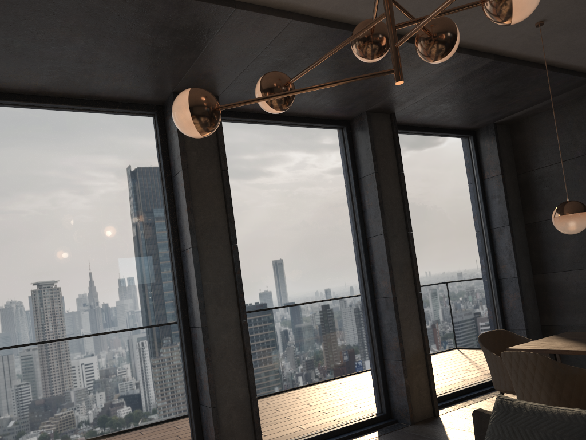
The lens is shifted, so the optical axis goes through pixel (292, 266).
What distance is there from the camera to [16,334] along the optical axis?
3.41 m

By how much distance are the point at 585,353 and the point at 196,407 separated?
2749mm

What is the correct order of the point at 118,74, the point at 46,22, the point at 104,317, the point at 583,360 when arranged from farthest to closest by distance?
the point at 583,360 > the point at 104,317 > the point at 118,74 > the point at 46,22

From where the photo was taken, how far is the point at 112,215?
12.5 ft

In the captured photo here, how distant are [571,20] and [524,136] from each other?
2.35 m

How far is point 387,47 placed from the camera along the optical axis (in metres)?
2.36

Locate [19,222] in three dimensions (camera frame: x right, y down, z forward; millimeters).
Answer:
(-1888, -302, 3493)

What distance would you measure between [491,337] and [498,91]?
2.37 m

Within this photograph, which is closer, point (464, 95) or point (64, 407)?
point (64, 407)

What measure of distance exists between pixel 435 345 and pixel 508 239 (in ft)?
5.13

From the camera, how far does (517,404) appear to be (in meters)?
2.18

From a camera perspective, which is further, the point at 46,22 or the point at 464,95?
the point at 464,95

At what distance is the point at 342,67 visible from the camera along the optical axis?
3.84 metres

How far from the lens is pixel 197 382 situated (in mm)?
3942

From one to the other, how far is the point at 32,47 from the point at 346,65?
2120 mm

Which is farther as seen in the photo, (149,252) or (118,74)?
(149,252)

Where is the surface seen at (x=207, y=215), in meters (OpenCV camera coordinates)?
(-0.67, -0.40, 3.93)

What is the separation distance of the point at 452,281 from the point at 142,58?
12.9ft

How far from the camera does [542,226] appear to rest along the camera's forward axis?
5805mm

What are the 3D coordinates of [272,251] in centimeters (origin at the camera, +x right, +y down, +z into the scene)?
(-19, -13, 449)

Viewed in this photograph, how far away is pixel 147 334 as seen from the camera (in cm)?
385

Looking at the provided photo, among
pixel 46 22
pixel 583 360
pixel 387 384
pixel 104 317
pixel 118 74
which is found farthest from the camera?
pixel 583 360

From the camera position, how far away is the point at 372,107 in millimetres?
4815
